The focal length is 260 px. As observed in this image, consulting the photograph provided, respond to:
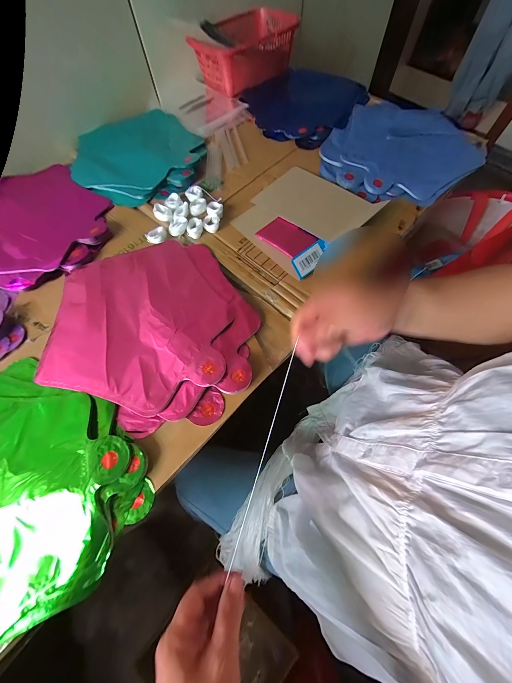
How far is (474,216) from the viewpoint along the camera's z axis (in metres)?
0.758

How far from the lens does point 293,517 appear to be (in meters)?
0.397

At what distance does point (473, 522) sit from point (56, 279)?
51.8 cm

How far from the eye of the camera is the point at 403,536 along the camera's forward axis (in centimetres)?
22.1

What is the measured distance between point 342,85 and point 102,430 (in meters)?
0.734

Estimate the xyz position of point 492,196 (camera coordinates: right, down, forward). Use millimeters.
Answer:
(657, -402, 725)

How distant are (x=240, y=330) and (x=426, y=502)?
244mm

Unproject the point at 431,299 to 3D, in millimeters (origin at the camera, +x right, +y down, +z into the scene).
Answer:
(183, -44, 272)

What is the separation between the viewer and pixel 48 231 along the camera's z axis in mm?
397

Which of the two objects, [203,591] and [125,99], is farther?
[125,99]

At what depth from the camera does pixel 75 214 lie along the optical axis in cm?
41.8

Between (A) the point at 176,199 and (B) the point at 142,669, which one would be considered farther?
(B) the point at 142,669

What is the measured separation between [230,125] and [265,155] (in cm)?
12.8

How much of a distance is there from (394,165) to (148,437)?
572 millimetres

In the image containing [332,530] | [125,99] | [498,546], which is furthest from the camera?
[125,99]

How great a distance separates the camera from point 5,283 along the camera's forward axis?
0.366m

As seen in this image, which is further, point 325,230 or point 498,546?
point 325,230

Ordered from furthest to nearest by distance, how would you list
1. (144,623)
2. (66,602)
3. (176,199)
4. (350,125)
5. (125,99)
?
(144,623)
(125,99)
(350,125)
(176,199)
(66,602)

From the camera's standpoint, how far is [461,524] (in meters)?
0.182

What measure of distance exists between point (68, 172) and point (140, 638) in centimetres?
112.4

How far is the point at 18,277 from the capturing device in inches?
14.46

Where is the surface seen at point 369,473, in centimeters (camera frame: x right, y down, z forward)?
(12.9, 15.1, 29.8)

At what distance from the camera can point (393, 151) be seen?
46.9 centimetres
